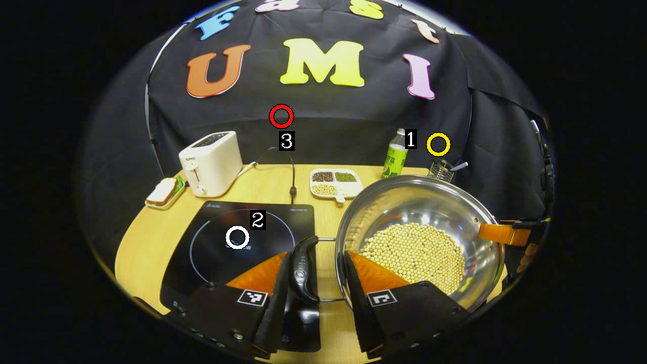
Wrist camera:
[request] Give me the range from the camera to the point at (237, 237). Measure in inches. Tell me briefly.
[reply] 9.4 in or so.
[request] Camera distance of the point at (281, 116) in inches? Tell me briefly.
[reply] Maybe 22.0 in.
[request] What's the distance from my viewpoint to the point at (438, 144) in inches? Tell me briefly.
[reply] Roughly 24.0 in.
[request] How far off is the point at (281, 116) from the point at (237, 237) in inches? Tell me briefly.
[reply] Just about 20.3 in.
